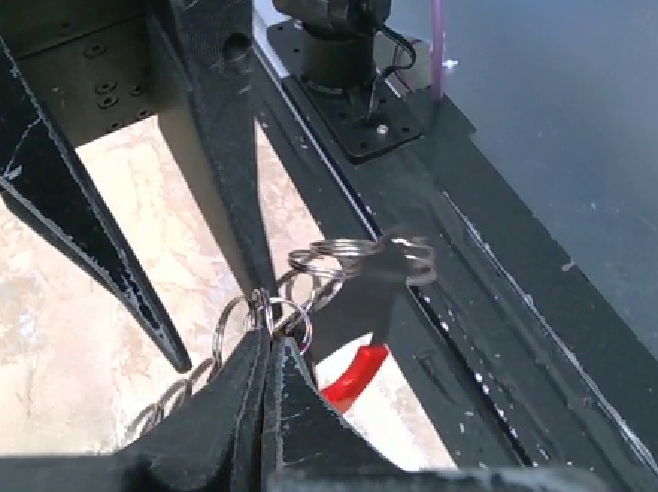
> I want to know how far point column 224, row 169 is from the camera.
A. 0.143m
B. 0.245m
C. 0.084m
A. 0.143m
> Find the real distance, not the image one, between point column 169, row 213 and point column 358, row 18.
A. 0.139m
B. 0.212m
B. 0.212m
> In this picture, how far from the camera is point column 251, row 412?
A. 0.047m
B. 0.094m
B. 0.094m
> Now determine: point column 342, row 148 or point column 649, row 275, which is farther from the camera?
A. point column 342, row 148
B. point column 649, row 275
A. point column 342, row 148
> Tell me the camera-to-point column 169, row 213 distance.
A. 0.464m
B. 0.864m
A. 0.464m
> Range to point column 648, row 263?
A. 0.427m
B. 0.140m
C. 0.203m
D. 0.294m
A. 0.427m
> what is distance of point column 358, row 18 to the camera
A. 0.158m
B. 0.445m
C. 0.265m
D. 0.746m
B. 0.445m
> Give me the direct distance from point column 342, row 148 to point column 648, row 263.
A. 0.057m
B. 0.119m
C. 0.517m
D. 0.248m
D. 0.248m
